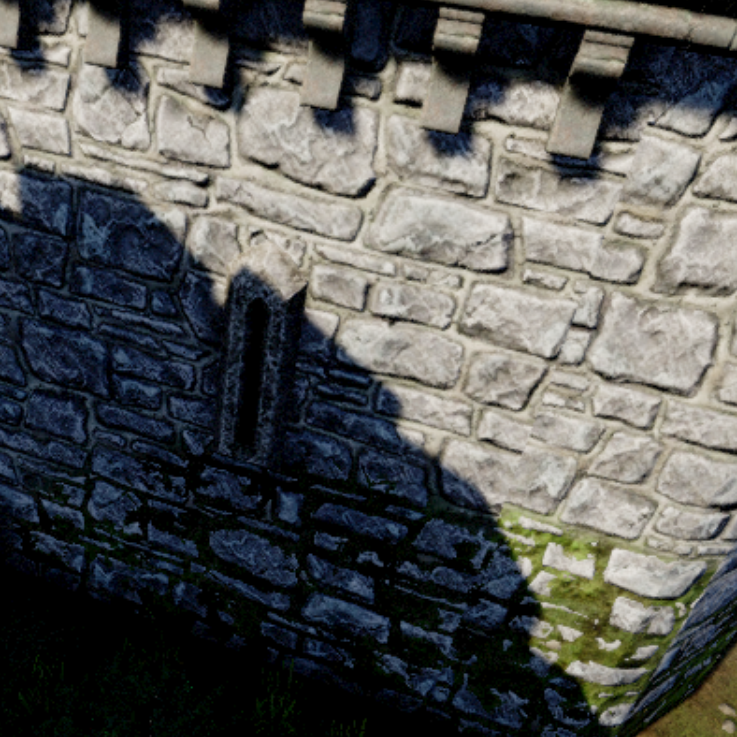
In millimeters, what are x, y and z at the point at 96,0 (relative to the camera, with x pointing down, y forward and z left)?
(-3094, 4756, 2295)

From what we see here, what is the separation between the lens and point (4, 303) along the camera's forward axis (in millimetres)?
6574

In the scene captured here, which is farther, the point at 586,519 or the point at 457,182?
the point at 586,519

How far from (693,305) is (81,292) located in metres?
5.92

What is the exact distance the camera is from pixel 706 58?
4348 millimetres

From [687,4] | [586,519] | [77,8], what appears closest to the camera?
[687,4]

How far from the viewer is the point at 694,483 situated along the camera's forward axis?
584cm

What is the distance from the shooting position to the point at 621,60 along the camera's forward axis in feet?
13.5

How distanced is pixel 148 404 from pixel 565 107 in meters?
5.19

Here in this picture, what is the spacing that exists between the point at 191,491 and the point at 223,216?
348 cm

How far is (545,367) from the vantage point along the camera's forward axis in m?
5.62

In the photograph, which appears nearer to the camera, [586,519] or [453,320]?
[453,320]

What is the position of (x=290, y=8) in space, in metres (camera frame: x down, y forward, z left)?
(-2.91, 4.68, 0.64)

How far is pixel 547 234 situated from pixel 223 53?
3.09m

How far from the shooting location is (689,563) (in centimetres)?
632

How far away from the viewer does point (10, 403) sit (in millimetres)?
7239

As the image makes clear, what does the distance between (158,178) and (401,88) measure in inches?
96.1

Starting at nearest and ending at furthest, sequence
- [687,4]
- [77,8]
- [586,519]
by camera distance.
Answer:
1. [687,4]
2. [77,8]
3. [586,519]

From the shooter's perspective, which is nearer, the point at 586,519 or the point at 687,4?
the point at 687,4

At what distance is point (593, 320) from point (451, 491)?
230 centimetres

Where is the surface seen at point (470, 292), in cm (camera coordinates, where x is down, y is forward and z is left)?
(-69, 545, -90)

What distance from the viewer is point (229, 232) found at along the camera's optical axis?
222 inches

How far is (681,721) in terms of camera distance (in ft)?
29.4
